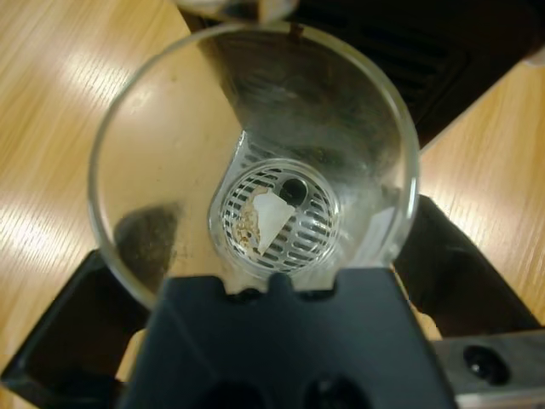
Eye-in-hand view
Estimate depth: the drip grate near x=277, y=213. Roughly is fine. Tell me briefly. Answer: Around 0.14 m.
does the camera sit more than 0.2 m from point x=291, y=263
Reply YES or NO. Answer: NO
Is point x=428, y=119 further back in the scene than point x=276, y=227? Reply YES or NO. Answer: NO
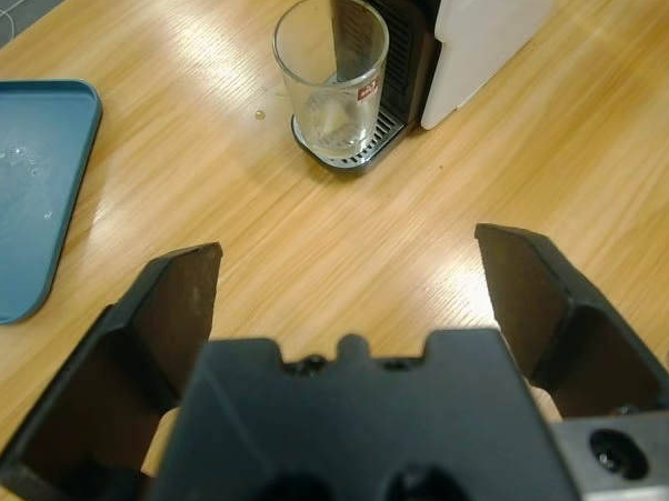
Estimate depth: point x=280, y=9. Roughly is fine. Tell me briefly. Answer: Around 0.37 m.
does the camera sit more than 0.13 m from point x=383, y=234
Reply YES or NO. Answer: YES
Is point x=425, y=240 further back in the scene than point x=161, y=124? Reply YES or NO. Answer: NO
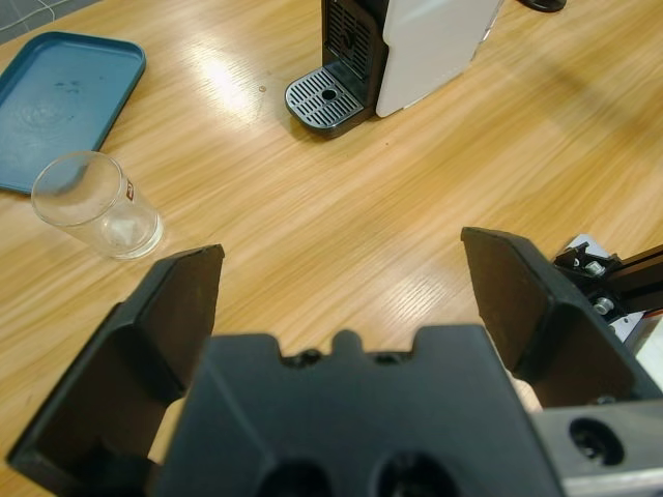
Estimate depth: the drip tray near x=329, y=100. Roughly is fine. Tell me briefly. Answer: Around 0.38 m.
does the camera sit more than 0.22 m from point x=68, y=106
Reply YES or NO. Answer: YES
Is point x=623, y=168 further back in the scene than point x=421, y=24? Reply YES or NO. Answer: YES
